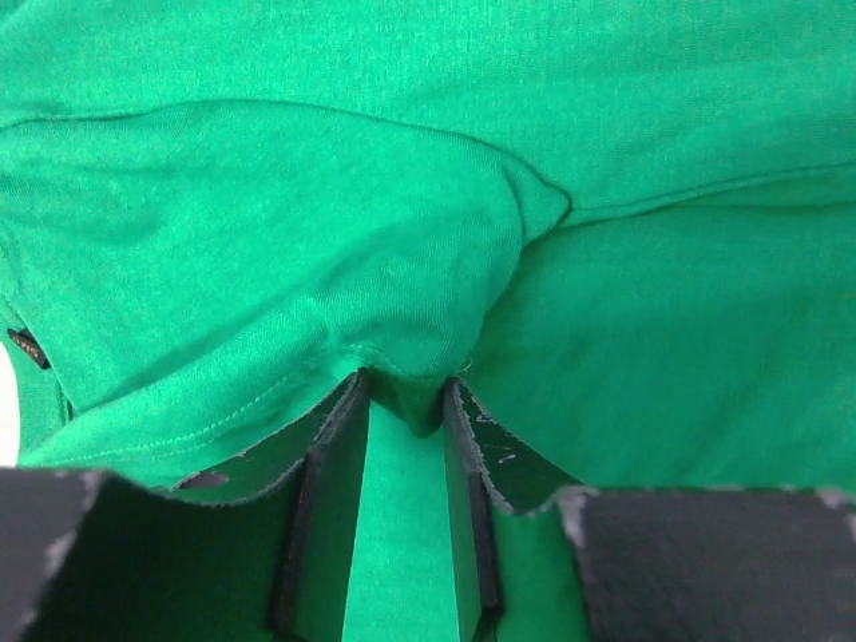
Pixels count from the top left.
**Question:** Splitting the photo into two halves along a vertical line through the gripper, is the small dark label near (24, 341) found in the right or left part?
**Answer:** left

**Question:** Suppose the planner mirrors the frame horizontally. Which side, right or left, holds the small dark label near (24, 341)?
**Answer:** right

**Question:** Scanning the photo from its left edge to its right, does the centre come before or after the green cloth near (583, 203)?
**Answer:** before

